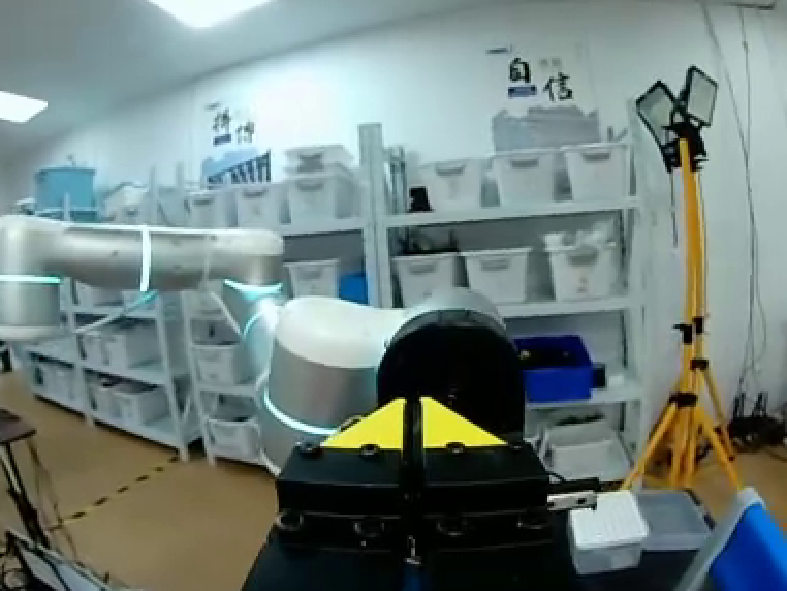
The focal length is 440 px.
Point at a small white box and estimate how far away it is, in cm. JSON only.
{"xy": [523, 174], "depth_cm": 181.4}
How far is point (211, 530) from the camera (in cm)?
152.7
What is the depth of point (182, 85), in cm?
286.1
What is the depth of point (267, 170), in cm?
264.7
